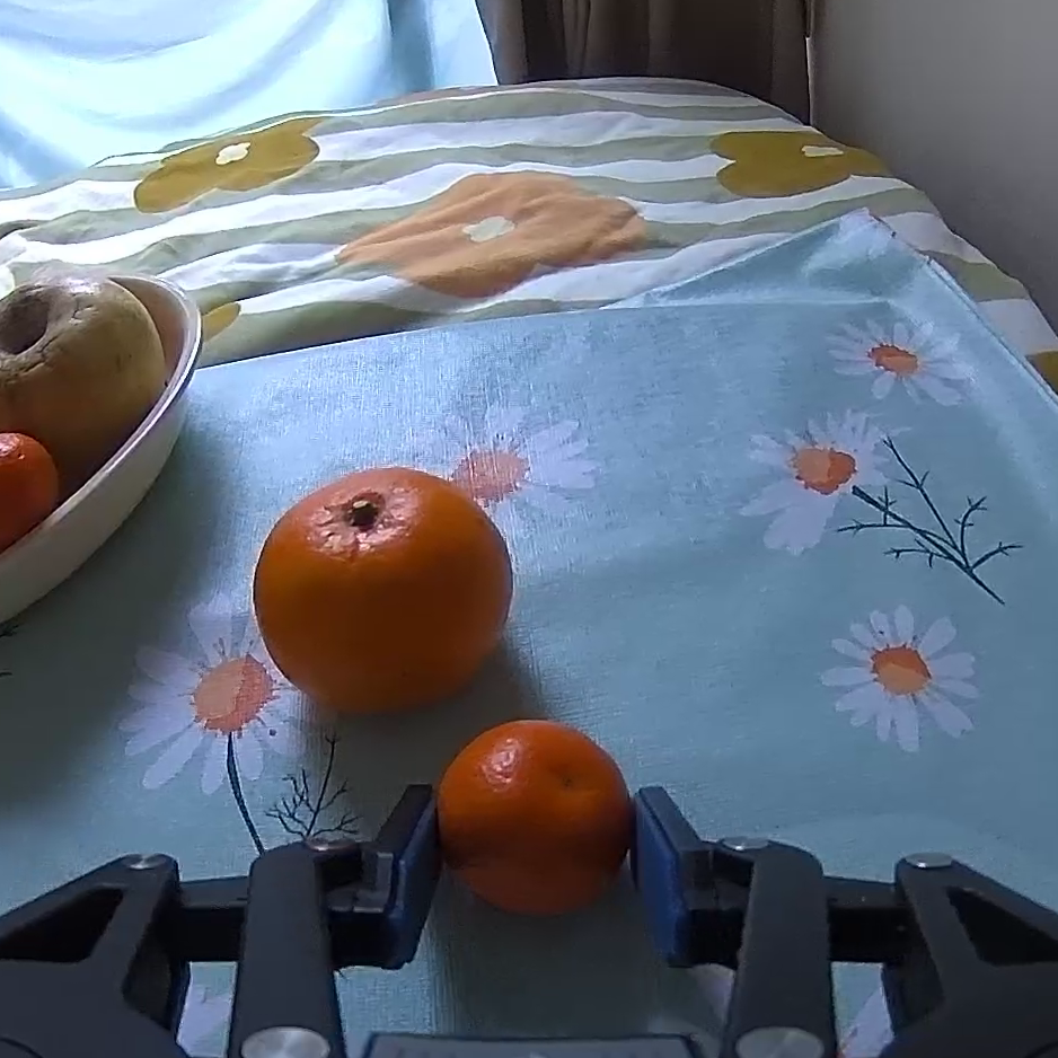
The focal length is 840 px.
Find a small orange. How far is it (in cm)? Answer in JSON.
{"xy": [536, 817], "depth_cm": 12.7}
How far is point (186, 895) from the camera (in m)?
0.092
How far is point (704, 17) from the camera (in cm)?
113.8
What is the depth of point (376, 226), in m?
0.793
